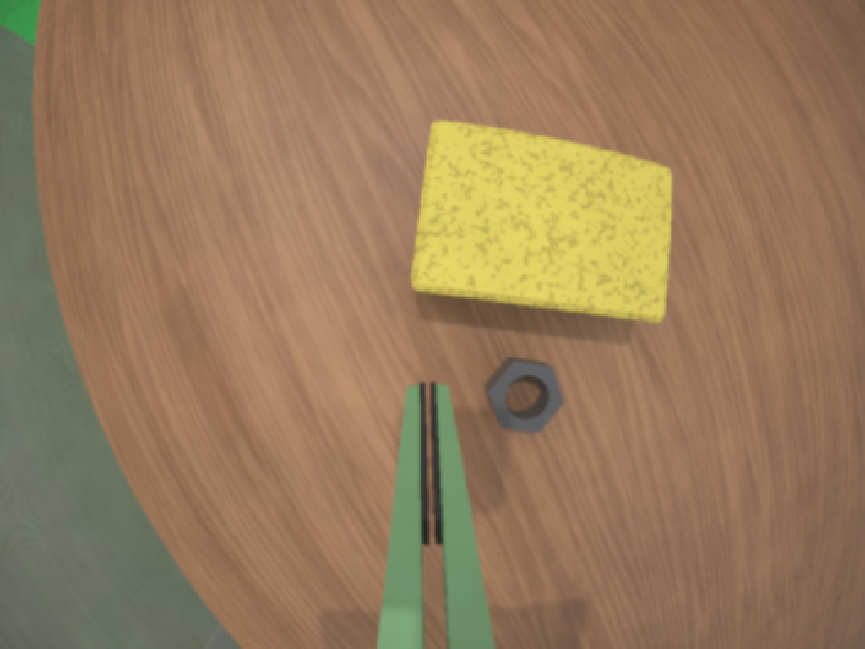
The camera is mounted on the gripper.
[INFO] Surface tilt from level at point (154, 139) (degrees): 0 degrees
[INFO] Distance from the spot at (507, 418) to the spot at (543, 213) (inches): 3 inches
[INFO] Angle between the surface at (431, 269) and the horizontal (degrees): 0 degrees
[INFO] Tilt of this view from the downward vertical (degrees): 3 degrees
